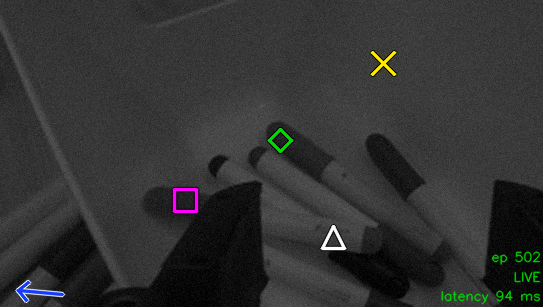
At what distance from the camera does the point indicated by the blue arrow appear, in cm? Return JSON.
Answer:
{"answer_cm": 24.5}
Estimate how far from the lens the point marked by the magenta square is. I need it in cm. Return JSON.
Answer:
{"answer_cm": 26.7}
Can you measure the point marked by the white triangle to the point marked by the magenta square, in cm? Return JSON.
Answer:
{"answer_cm": 8.5}
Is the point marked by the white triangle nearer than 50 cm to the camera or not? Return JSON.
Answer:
{"answer": true}
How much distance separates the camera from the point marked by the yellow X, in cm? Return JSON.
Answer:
{"answer_cm": 28.1}
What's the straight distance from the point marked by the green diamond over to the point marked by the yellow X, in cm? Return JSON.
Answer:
{"answer_cm": 7.9}
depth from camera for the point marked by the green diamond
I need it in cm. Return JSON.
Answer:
{"answer_cm": 29.1}
